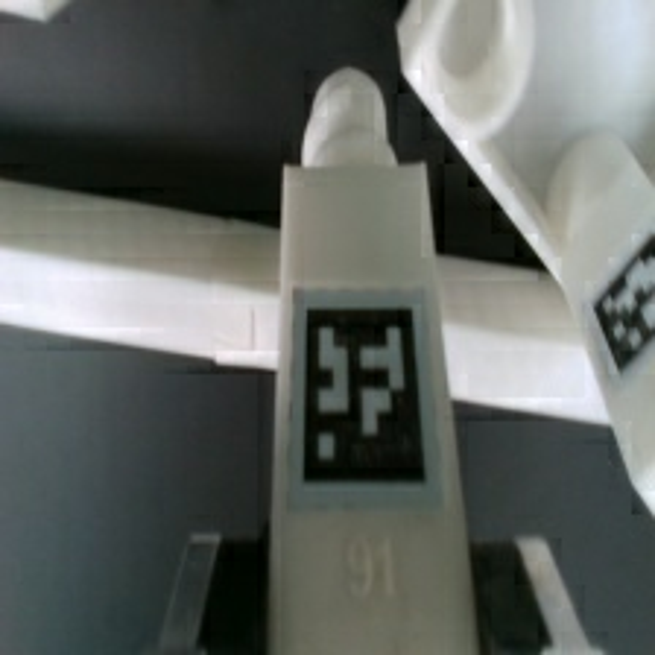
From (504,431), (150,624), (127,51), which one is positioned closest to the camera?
(127,51)

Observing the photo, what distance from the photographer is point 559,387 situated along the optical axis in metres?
0.18

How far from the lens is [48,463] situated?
24.9 centimetres

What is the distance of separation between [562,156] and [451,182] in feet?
0.14

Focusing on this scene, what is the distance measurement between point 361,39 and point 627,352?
4.13 inches

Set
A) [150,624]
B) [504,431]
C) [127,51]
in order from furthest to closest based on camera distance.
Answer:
[150,624] → [504,431] → [127,51]

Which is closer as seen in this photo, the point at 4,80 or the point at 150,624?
the point at 4,80

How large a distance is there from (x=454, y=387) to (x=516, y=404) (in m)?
0.03

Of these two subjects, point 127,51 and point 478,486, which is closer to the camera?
point 127,51

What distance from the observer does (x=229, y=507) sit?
0.25 meters

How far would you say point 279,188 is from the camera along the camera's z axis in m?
0.19

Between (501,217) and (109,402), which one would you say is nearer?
(501,217)

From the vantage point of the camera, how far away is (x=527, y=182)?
18.1 cm

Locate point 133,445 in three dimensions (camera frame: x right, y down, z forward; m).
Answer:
(-0.104, 0.036, 0.243)

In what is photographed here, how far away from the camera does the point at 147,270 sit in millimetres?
175

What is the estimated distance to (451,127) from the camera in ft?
0.49

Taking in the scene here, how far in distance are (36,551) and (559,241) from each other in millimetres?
292

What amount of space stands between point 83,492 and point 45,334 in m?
0.06

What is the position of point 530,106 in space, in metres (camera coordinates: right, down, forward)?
(0.075, -0.046, 0.174)

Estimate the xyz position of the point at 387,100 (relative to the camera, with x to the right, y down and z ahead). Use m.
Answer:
(0.021, -0.048, 0.179)

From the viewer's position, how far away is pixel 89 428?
240 mm

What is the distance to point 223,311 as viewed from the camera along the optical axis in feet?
0.58

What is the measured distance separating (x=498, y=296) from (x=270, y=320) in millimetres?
91
